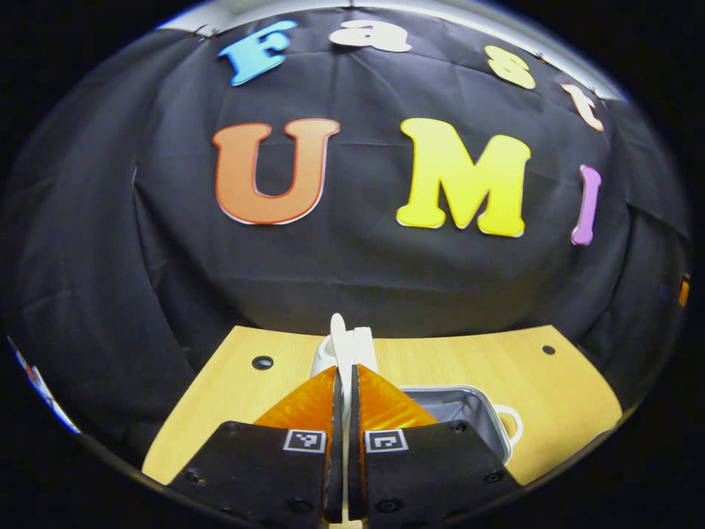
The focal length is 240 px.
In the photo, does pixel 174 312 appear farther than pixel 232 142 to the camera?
Yes

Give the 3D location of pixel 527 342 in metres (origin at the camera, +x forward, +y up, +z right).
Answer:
(0.567, -0.281, 0.568)

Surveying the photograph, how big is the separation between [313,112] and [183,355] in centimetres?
92.9

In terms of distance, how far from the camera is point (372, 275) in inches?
21.67

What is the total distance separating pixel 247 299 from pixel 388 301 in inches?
14.60

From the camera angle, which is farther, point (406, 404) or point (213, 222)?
point (213, 222)

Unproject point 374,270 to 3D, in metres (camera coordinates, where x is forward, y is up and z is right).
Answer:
(0.546, -0.015, 0.051)

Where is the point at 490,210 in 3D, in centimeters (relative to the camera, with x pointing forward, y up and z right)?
(47.7, 14.7, 32.9)

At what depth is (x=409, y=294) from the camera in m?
0.565

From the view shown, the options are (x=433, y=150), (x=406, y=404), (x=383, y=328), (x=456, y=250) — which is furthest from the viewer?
(x=383, y=328)

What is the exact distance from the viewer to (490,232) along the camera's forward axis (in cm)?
49.6

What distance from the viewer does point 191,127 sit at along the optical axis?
1.397 feet

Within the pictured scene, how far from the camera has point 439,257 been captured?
526 mm

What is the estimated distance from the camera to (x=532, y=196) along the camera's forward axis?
1.497ft

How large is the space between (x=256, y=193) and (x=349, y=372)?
1.683 feet

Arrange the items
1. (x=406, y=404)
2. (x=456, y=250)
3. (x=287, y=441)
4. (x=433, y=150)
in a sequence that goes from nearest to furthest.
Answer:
(x=287, y=441)
(x=406, y=404)
(x=433, y=150)
(x=456, y=250)

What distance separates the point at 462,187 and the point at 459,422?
0.526 metres

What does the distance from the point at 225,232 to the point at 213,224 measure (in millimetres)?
45

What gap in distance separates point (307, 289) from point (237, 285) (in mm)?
195

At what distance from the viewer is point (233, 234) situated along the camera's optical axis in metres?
0.534

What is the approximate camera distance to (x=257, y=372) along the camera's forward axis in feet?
1.448

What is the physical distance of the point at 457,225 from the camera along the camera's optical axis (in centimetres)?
49.7

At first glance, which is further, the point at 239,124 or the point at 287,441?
the point at 239,124
